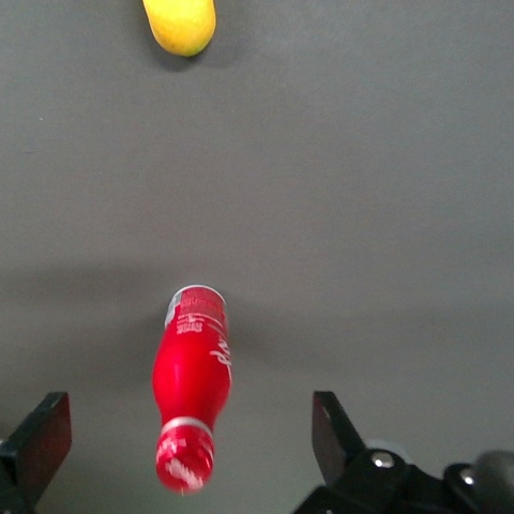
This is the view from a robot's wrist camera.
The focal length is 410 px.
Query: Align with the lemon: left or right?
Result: Left, judging by the image.
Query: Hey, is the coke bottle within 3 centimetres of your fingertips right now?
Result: no
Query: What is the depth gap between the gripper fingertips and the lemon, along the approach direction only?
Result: Close to 13.8 centimetres.
